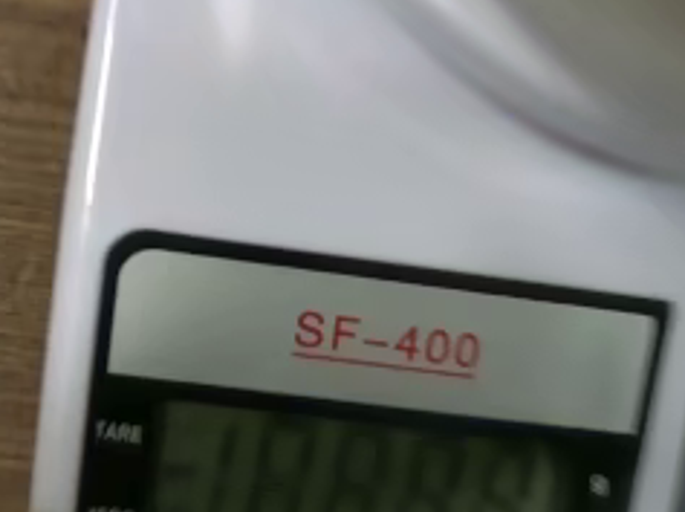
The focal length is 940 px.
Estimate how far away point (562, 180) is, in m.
0.112
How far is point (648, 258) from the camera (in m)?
0.114
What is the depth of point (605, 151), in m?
0.111
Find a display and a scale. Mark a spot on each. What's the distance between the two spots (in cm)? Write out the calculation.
Display: pixel (302, 496), depth: about 11.3 cm
Scale: pixel (475, 377), depth: about 11.3 cm
Difference in the image plane: about 2.5 cm
Depth difference = 11.3 - 11.3 = 0.0 cm
Straight-line distance = sqrt(difference in the image plane^2 + depth difference^2) = sqrt(2.5^2 + 0.0^2) = 2.5 cm
